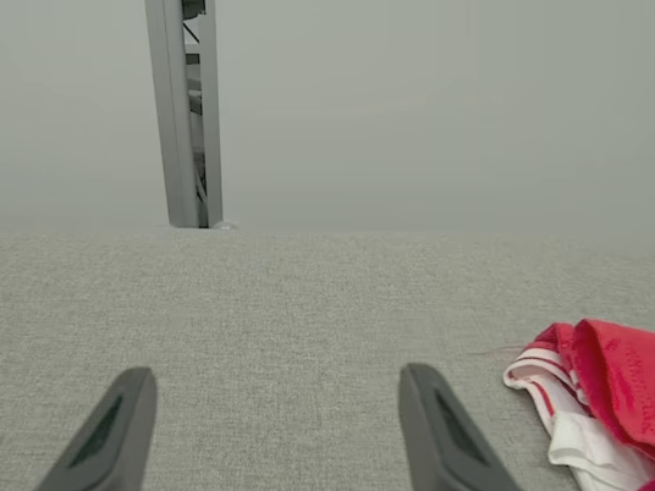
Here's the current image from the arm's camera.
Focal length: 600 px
What's the range from the camera to the spot at pixel (x=440, y=268)? Reply in plain English.
Answer: About 38.8 cm.
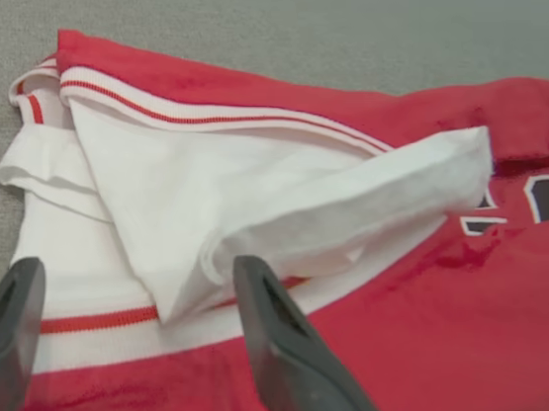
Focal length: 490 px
What's the range from the camera to the spot at pixel (x=411, y=286)? Reply in plain English.
Answer: About 17.7 cm.
